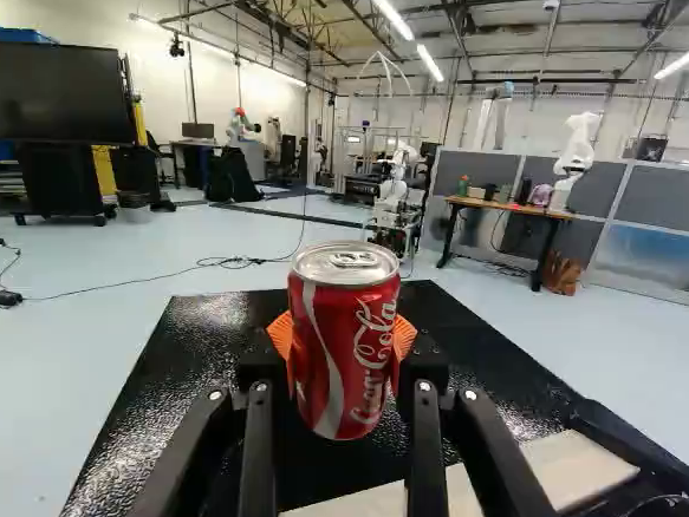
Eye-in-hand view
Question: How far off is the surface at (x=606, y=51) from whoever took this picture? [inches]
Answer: 244.3

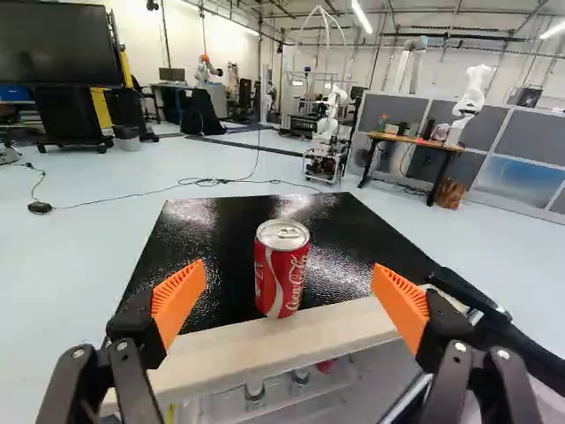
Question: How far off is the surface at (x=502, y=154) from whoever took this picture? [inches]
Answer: 105.6

